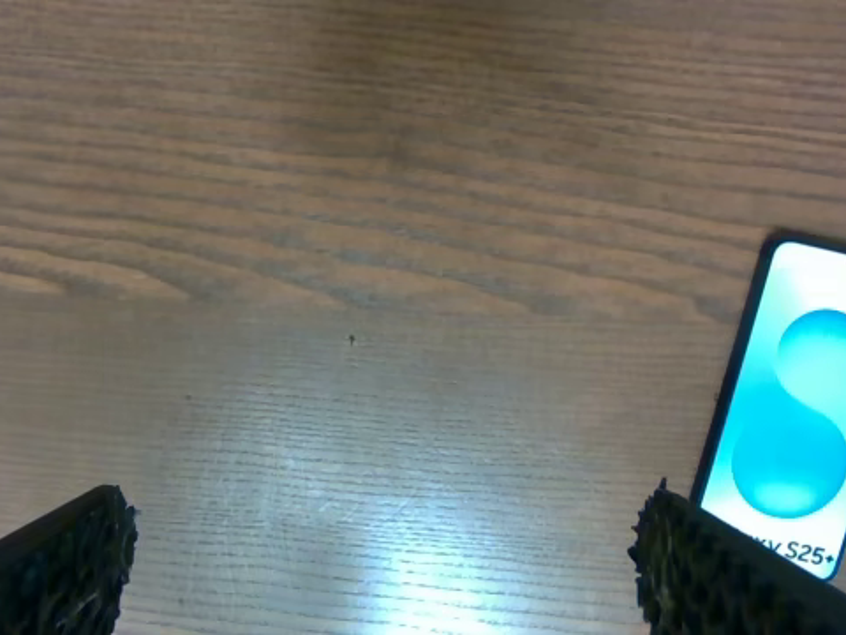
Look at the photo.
Check the distance from my fingertips to the phone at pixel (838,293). In centimeters, please. Leave out the unit. Answer: 27.2
